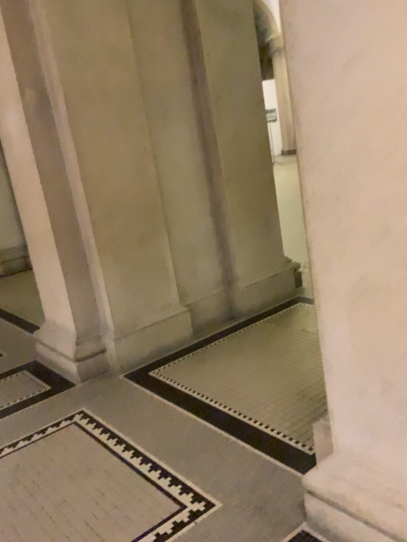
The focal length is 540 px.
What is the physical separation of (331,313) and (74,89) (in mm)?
2212

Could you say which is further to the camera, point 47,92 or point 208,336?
point 208,336

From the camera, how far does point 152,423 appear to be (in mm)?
2811

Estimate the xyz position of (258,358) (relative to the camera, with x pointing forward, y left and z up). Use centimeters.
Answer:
(336, -34, -55)

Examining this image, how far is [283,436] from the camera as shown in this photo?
245 cm

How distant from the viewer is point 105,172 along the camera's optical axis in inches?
130

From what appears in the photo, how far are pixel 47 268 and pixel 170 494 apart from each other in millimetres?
1920

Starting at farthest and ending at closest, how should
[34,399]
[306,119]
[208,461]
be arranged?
[34,399]
[208,461]
[306,119]

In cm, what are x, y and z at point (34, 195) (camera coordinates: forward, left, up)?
(343, 108, 48)

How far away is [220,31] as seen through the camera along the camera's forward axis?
3.75m

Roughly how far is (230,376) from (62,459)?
41.2 inches

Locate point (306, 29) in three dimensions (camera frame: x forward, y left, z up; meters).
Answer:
(1.45, -0.28, 0.66)

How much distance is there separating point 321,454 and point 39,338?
2.30 m

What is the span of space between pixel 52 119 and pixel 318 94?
7.02 ft

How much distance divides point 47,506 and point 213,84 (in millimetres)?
2853

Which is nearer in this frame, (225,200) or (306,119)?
(306,119)

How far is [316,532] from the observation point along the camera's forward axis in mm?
1893

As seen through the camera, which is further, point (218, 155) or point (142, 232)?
point (218, 155)

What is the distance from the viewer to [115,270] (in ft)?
11.2

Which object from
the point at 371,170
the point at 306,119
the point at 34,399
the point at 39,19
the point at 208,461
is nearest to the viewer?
the point at 371,170

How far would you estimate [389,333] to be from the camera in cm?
152

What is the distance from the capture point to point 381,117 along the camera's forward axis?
1342 millimetres

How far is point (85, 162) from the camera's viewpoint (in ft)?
10.7
